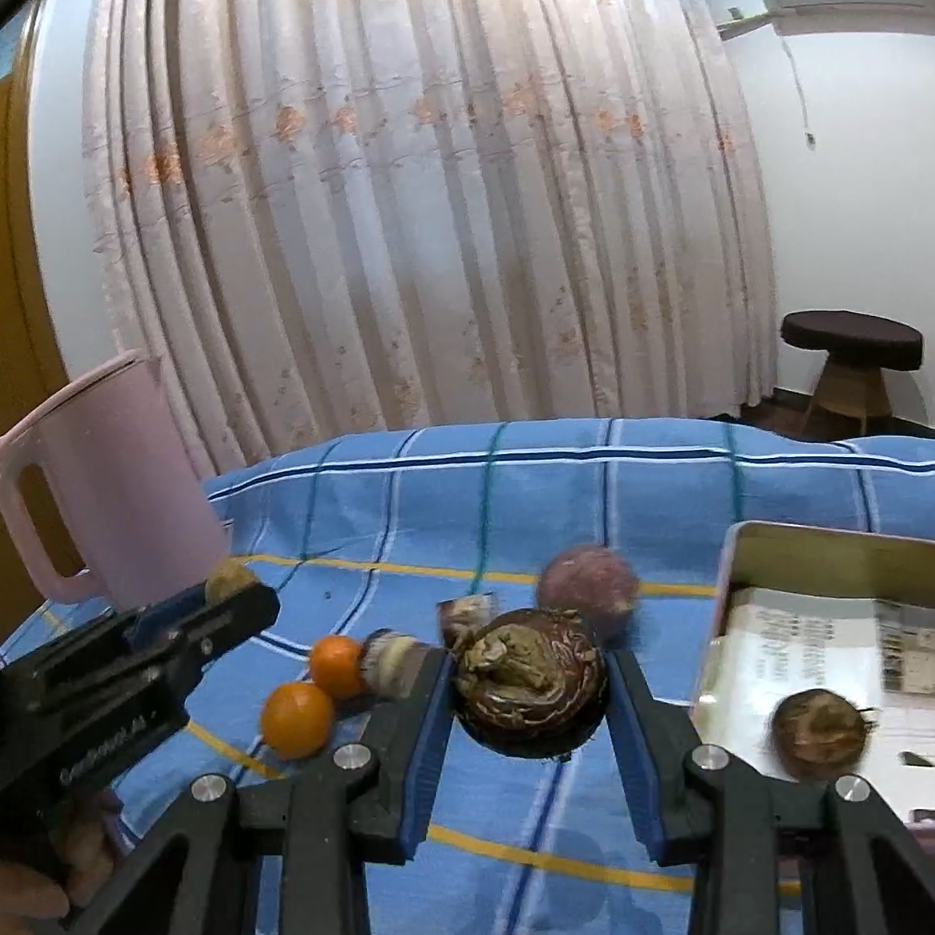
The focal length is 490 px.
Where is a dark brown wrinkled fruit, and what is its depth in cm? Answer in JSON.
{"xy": [530, 684], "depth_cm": 10.5}
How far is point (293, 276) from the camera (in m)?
0.853
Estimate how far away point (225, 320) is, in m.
0.787
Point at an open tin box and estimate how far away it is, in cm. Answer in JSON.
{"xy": [878, 550], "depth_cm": 19.6}
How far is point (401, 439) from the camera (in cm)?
36.9
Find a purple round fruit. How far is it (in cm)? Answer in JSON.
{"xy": [589, 582], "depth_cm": 22.1}
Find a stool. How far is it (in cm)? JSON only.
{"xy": [850, 346], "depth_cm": 138.4}
